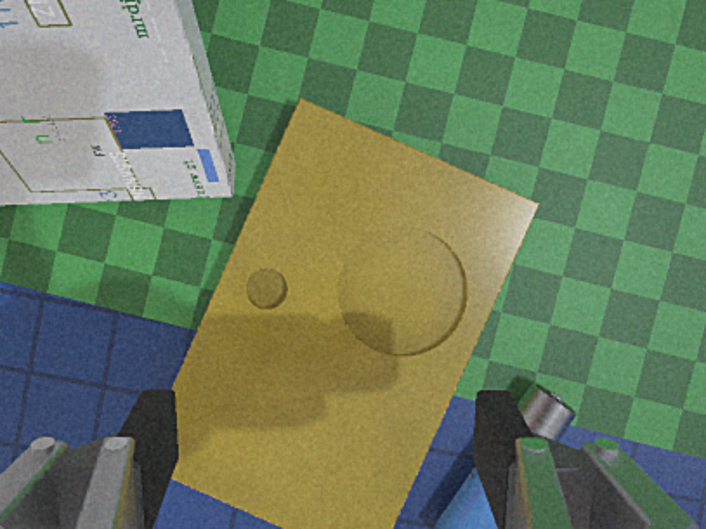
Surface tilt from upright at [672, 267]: 90 degrees
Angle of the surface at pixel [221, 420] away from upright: 90 degrees
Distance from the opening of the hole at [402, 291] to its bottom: 3 mm
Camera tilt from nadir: 7 degrees
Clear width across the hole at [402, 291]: 46 mm
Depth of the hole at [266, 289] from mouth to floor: 5 mm
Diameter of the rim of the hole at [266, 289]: 15 mm
